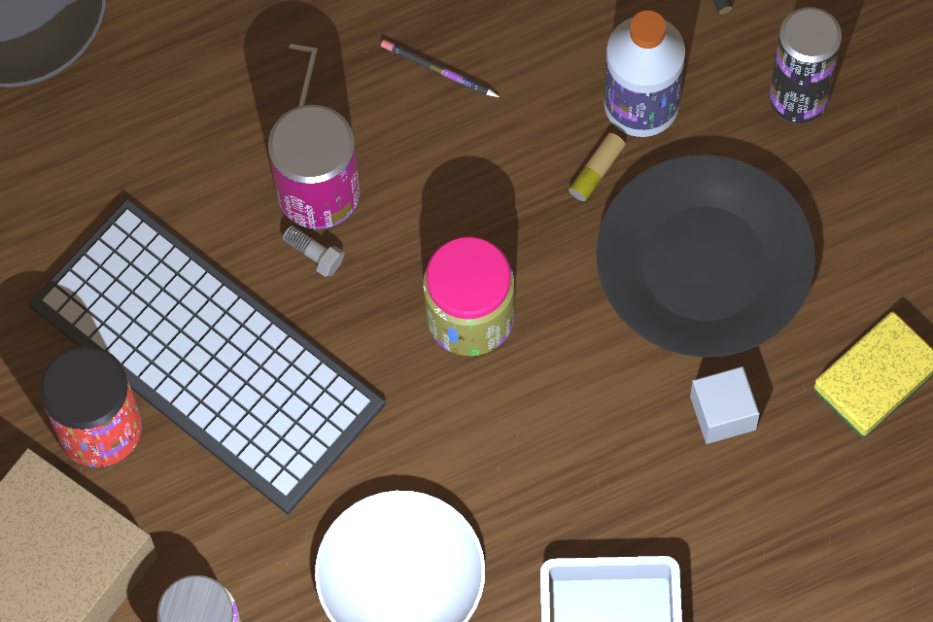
Question: Distance of the can at <805, 64> from the lens? [cm]
Answer: That's 268 centimeters.

Question: Distance of the sponge at <877, 374> from the lens? [cm]
Answer: That's 268 centimeters.

Question: Distance of pixel <308, 142> from the lens? [cm]
Answer: That's 268 centimeters.

Question: Distance of the jar at <468, 295> from the lens? [cm]
Answer: That's 264 centimeters.

